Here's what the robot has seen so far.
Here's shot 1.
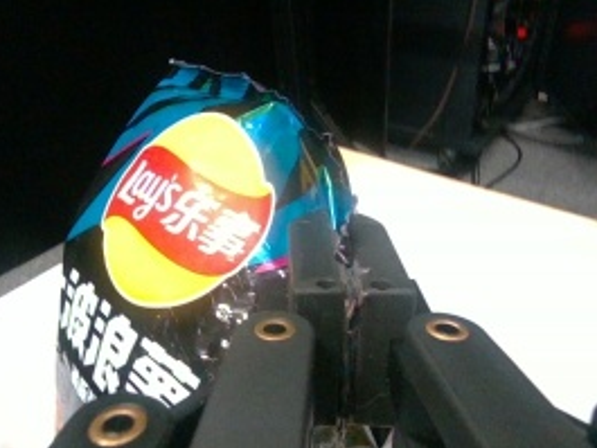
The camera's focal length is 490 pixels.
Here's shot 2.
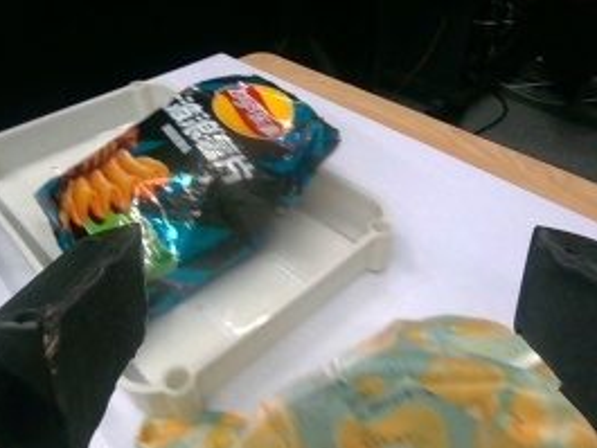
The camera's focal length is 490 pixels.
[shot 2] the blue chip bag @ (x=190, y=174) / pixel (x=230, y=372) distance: 122 mm.
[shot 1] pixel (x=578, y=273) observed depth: 340 mm.
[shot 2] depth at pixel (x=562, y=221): 388 mm.
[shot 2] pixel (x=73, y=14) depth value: 1169 mm.
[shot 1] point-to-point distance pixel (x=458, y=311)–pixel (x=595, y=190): 1449 mm.
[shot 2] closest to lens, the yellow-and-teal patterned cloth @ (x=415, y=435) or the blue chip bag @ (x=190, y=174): The yellow-and-teal patterned cloth.
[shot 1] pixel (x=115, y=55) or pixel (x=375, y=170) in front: Pixel (x=375, y=170).
